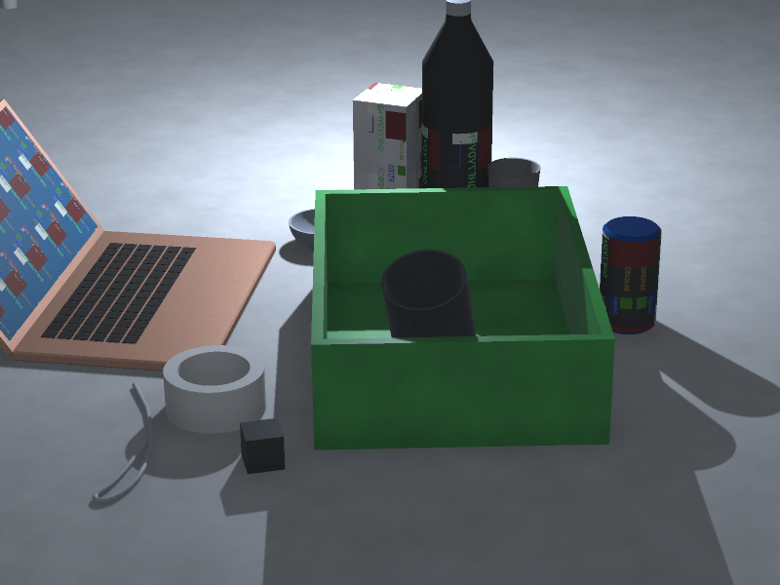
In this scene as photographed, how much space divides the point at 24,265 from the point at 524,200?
0.592 m

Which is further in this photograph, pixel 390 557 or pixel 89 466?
pixel 89 466

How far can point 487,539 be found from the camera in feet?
5.413

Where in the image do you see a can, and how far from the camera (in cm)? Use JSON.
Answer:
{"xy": [630, 273], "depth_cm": 198.8}

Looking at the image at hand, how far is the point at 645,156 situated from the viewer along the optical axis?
252.9 cm

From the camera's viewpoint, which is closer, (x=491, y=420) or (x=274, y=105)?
(x=491, y=420)

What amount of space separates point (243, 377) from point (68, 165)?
787 millimetres

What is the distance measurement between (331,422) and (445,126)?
1.735 feet

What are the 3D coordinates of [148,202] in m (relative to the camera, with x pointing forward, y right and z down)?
(2.388, -0.325, -0.121)

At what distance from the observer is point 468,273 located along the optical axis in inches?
84.52

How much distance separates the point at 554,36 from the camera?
3.040 meters

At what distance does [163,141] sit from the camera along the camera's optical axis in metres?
2.594

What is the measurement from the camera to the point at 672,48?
2.977 meters

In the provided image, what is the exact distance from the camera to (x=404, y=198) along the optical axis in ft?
6.897

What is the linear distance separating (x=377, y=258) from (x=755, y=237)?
1.644 ft

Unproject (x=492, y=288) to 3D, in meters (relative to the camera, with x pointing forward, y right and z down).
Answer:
(2.133, 0.124, -0.005)

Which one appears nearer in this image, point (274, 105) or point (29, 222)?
point (29, 222)

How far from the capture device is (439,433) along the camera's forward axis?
70.63 inches
